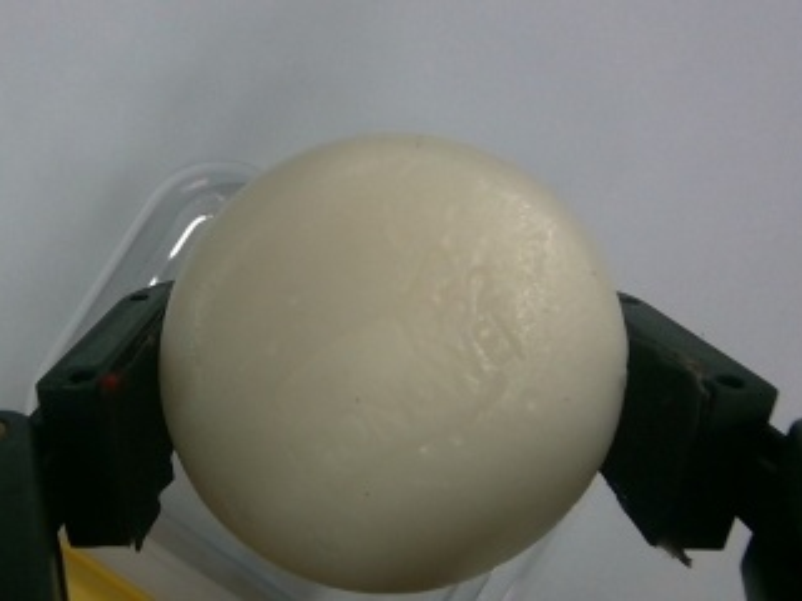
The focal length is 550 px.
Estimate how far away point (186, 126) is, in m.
0.161
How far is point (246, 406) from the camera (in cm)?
7.1
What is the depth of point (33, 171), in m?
0.163
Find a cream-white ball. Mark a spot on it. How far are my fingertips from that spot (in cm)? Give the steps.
Where the fingertips would meet: at (372, 336), depth ≈ 11.4 cm
Cream-white ball: at (397, 346), depth ≈ 6.7 cm
Forward = object depth - fingertip depth = 6.7 - 11.4 = -4.7 cm
Right of the fingertips ≈ -0.1 cm
Down from the fingertips ≈ -0.2 cm
Total distance = √(forward² + right² + down²) = √((-4.7)² + (-0.1)² + (-0.2)²) = 4.7 cm
